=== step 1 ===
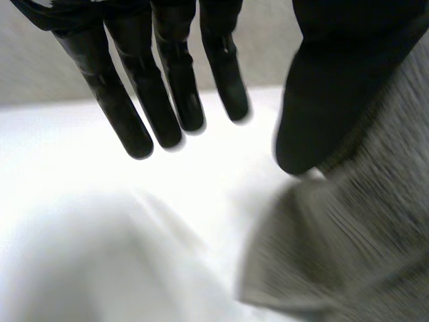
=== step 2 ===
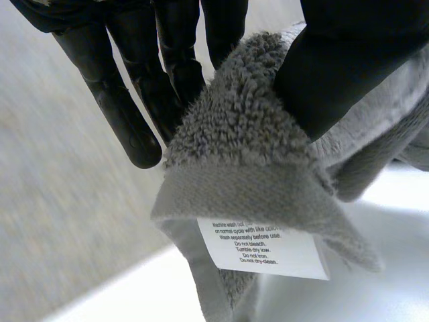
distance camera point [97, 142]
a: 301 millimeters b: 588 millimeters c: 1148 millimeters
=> b
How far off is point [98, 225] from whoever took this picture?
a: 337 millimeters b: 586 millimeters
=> b
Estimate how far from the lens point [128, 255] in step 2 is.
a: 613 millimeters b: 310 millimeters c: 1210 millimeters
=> a
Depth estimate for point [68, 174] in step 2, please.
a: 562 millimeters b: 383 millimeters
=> a
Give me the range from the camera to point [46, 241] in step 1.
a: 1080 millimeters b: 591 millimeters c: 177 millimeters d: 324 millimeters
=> d
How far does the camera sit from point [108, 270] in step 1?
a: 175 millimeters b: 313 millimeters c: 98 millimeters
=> b
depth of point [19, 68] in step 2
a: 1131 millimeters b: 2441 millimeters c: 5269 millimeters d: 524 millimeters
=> d
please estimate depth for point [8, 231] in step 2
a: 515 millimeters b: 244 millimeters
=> a
